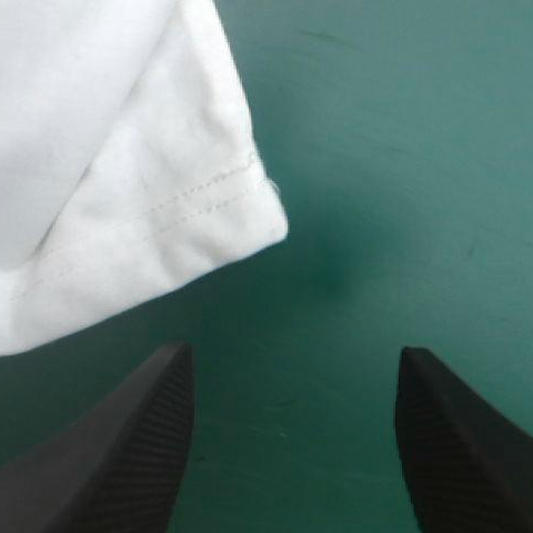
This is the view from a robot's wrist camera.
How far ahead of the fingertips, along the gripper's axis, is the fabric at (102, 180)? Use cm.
around 3.2 centimeters
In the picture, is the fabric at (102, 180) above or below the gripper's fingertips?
above
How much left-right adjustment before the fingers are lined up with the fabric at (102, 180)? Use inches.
left: 1.9 inches
